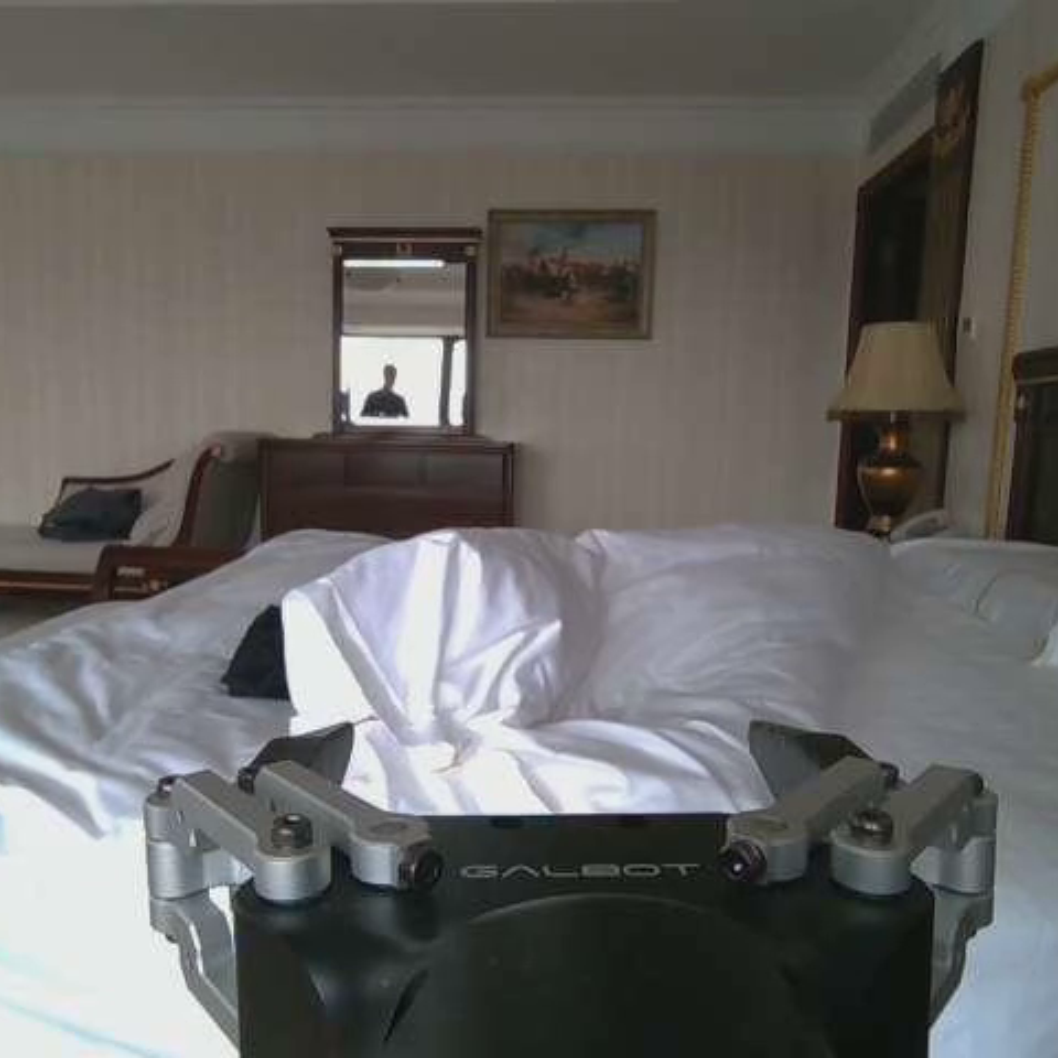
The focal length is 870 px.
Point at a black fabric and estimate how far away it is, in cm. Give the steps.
Position in the image: (93, 512)
Endpoints: (45, 514), (137, 514)
Span in pixels = 137 - 45 = 92 px
True span ≈ 42.6 cm
Distance = focal length * true span / span in pixels = 870 * 42.6 / 92 = 402.8 cm
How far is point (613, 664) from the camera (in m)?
1.023
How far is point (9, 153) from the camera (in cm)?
433.3
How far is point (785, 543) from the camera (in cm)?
136.2
